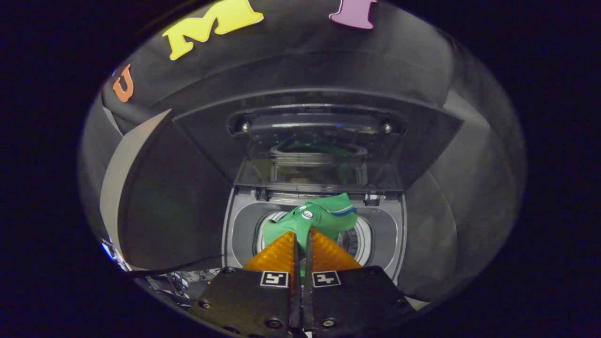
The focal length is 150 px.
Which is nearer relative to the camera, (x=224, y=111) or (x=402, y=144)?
(x=224, y=111)

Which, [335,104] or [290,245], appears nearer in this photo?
[290,245]

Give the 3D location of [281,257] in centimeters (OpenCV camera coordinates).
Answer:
(-1.7, 7.2, 9.2)

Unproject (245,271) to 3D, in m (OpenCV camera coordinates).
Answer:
(-0.033, 0.065, 0.061)

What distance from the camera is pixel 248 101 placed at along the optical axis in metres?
0.138

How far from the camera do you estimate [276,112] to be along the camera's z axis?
154mm

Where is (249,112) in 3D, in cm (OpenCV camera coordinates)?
(-6.3, -7.6, 15.3)

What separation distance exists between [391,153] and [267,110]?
7.12 inches

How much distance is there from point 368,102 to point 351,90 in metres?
0.023

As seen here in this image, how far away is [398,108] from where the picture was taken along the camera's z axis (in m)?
0.131

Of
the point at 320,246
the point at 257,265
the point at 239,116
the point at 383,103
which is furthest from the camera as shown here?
the point at 239,116

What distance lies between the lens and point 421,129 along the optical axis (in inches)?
5.78

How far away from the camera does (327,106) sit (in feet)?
0.475

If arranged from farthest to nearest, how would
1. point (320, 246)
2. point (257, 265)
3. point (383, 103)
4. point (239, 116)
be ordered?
point (239, 116) → point (383, 103) → point (320, 246) → point (257, 265)

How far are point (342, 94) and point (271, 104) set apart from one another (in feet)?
0.248

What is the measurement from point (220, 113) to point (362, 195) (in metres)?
0.300

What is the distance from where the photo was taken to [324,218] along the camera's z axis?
0.146 m

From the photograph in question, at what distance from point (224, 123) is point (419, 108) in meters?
0.240

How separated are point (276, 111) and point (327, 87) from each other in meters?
0.063

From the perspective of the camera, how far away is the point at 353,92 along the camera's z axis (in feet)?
0.415

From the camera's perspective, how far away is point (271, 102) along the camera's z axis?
0.142m

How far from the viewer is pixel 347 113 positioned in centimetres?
15.0

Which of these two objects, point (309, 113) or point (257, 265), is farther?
point (309, 113)
